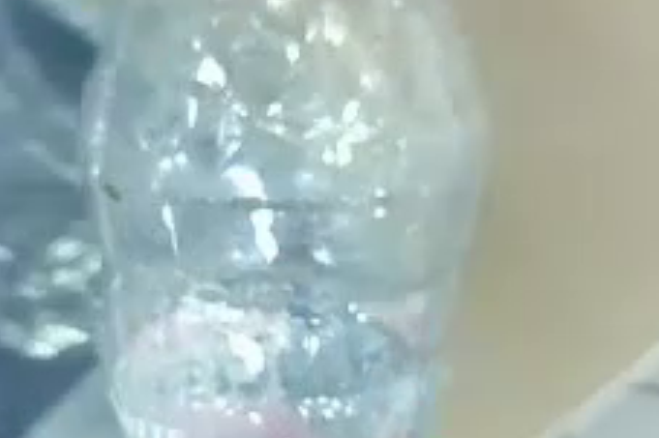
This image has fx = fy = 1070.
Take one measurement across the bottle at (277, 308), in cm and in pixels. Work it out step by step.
True size: about 3.8 cm
Endpoints: (105, 308), (448, 308)
Size in the image = 448 - 105 = 343 px
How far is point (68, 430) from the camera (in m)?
0.385
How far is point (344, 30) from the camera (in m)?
0.103
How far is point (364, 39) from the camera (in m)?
0.103
